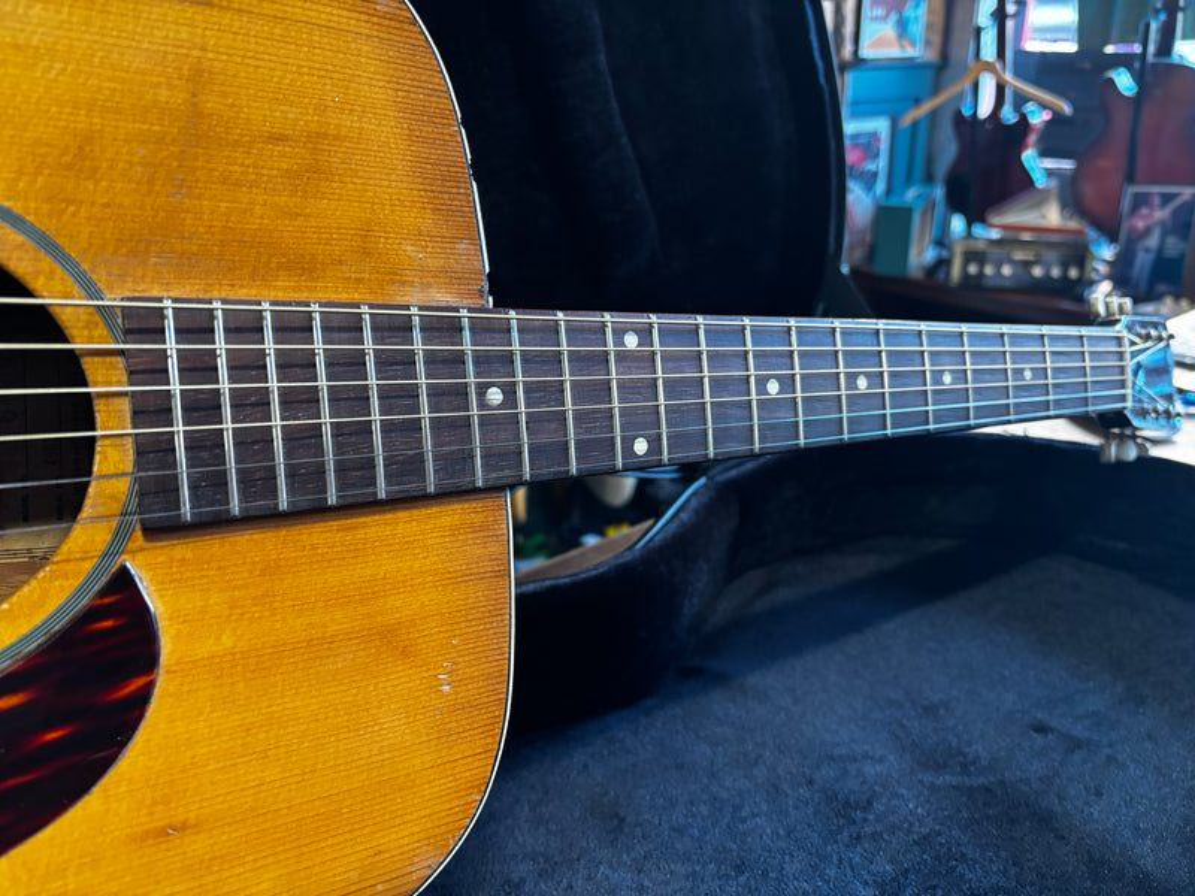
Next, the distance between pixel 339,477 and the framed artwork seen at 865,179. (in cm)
Approximately 199.1 centimetres.
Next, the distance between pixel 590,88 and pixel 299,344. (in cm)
Approximately 61.1 centimetres.
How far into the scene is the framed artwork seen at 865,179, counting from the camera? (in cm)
Approximately 257.7 centimetres.
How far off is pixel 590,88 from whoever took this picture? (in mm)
Approximately 1347 millimetres.
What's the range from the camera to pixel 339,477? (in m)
Approximately 0.982 metres.
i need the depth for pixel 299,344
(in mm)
Approximately 963 millimetres.
